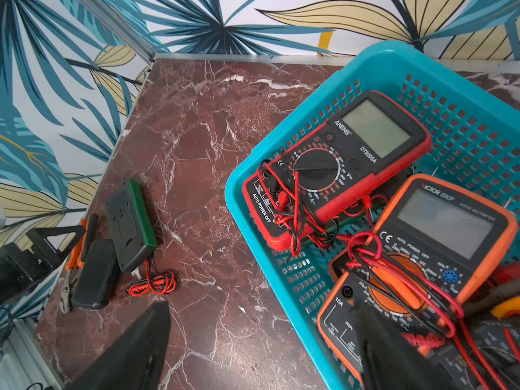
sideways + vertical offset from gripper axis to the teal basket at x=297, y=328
The alignment correction needed for the teal basket at x=297, y=328 in the gripper's frame is 0.036 meters to the right and 0.127 meters down.
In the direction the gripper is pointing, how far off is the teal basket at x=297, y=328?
The gripper's remaining advance to be level with the teal basket at x=297, y=328 is 0.077 meters.
